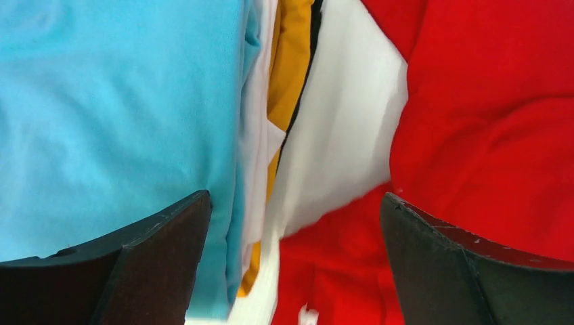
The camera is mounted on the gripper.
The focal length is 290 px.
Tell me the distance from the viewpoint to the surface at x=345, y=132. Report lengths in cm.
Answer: 21.7
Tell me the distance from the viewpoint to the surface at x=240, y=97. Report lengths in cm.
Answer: 14.7
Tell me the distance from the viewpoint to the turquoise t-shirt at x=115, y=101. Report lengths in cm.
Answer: 14.8
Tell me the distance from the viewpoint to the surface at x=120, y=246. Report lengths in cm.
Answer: 8.0
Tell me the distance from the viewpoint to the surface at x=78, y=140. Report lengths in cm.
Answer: 14.8
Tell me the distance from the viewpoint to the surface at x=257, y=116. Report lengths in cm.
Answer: 16.1
